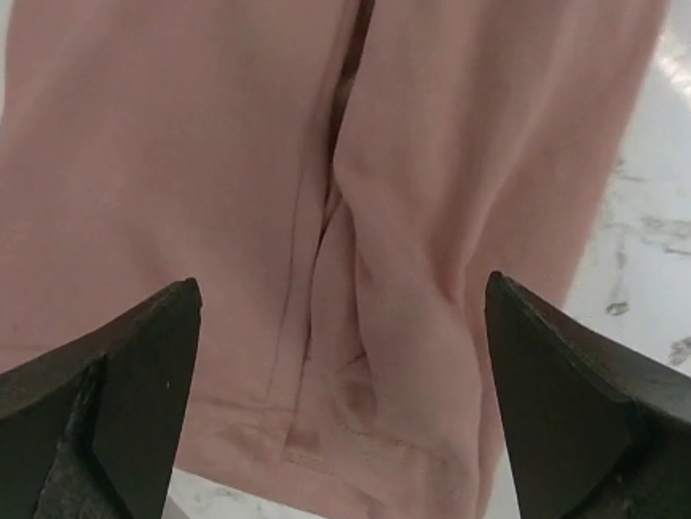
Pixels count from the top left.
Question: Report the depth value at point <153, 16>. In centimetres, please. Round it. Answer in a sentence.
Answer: The camera sees point <153, 16> at a depth of 20 cm.

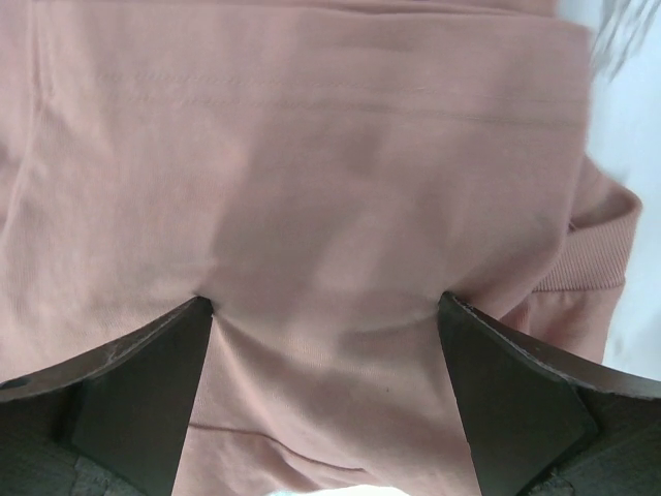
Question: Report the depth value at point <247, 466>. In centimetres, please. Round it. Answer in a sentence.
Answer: The camera sees point <247, 466> at a depth of 18 cm.

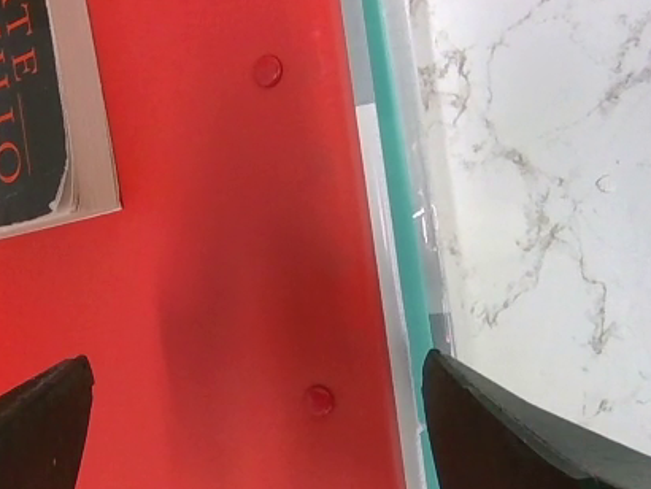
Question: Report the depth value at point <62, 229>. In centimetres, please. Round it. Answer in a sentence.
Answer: The camera sees point <62, 229> at a depth of 20 cm.

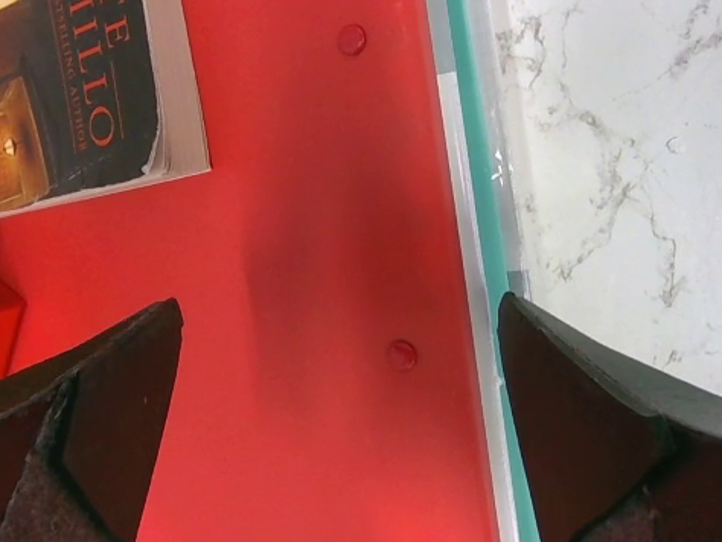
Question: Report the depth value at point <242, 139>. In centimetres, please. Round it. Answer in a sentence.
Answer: The camera sees point <242, 139> at a depth of 18 cm.

